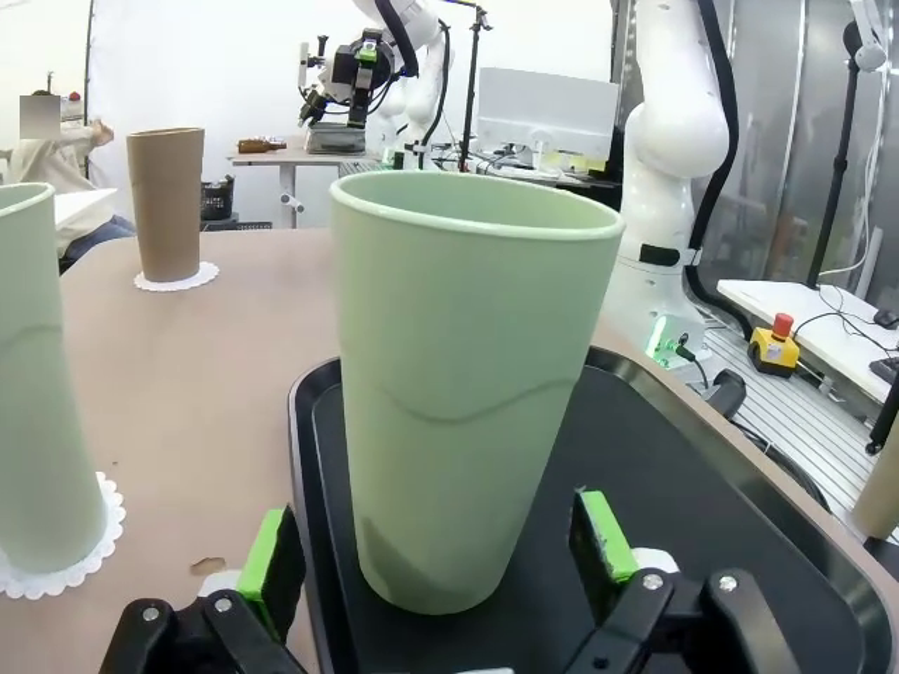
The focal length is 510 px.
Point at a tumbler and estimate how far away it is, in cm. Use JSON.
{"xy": [472, 399], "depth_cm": 12.9}
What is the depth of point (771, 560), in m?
0.215
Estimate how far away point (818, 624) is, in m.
0.174
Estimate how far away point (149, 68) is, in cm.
226.1
